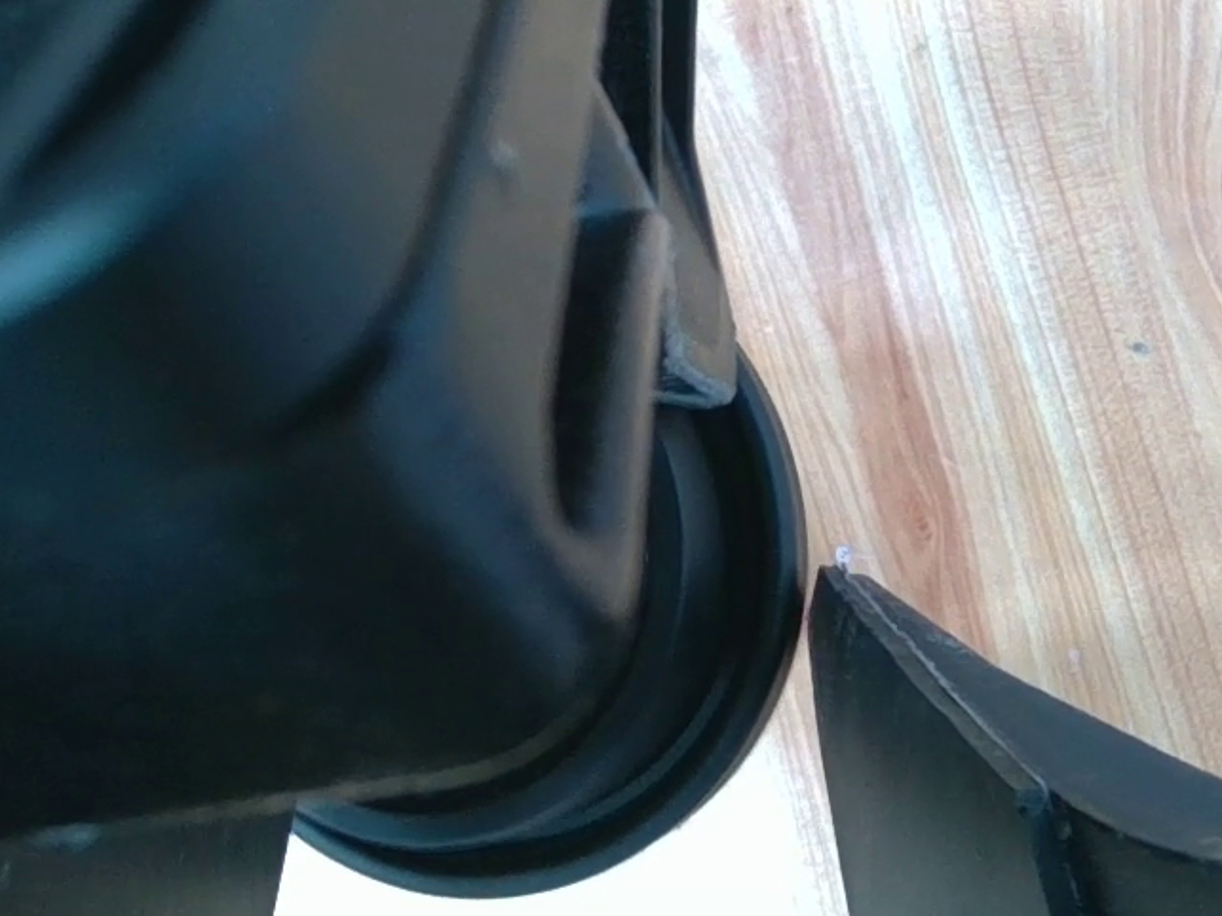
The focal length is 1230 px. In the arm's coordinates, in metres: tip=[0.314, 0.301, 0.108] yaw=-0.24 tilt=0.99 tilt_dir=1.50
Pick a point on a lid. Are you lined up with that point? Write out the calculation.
Lid: pixel (664, 696)
Spot straight below the gripper: (689, 592)
Offset right in the picture: about 0.014 m (measured in the arm's xy plane; from this camera angle, the point appears left of the landing spot)
Offset up in the picture: about -0.011 m
Picture right, in the arm's axes = (cos(yaw), sin(yaw)) = (cos(-0.24), sin(-0.24)) = (0.971, -0.238)
Picture up, in the arm's axes = (-sin(yaw), cos(yaw)) = (0.238, 0.971)
Move = offset right * picture right + offset up * picture up = 0.014 * (0.971, -0.238) + (-0.011) * (0.238, 0.971) = (0.011, -0.014) m
New position = tip + move = (0.314, 0.301) + (0.011, -0.014) = (0.325, 0.287) m
Length of the move = sqrt(0.011^2 + (-0.014)^2) = 0.018 m
Lined up (within 0.02 m)? 0.018 < 0.02, so yes
